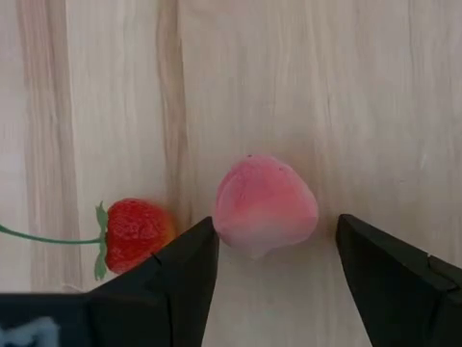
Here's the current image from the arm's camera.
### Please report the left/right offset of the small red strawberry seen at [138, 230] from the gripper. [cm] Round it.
left: 5

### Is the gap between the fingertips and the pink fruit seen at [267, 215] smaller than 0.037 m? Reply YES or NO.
YES.

